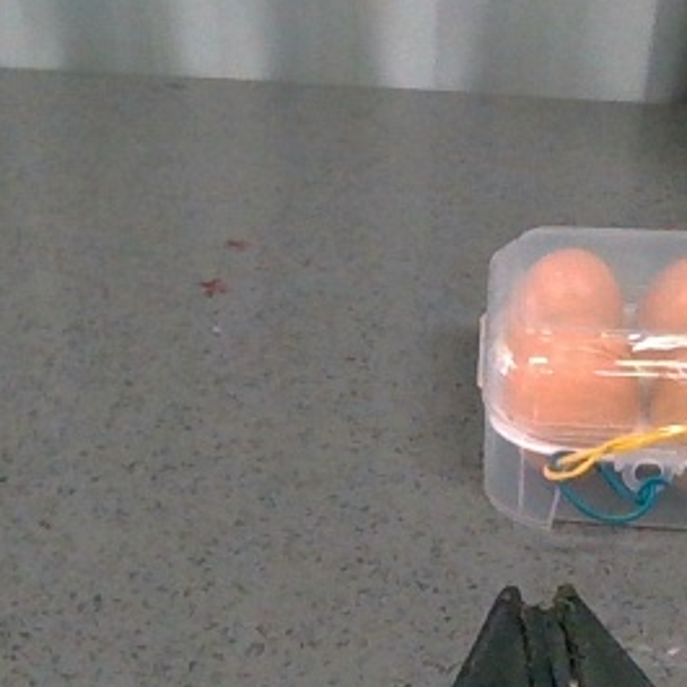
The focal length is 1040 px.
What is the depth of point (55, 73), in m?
0.739
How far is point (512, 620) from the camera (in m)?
0.092
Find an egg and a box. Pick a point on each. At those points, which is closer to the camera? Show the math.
Egg: at (571, 289), depth ≈ 34.6 cm
Box: at (646, 366), depth ≈ 30.9 cm
Depths: 30.9 < 34.6
Answer: box
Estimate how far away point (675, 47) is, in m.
0.712
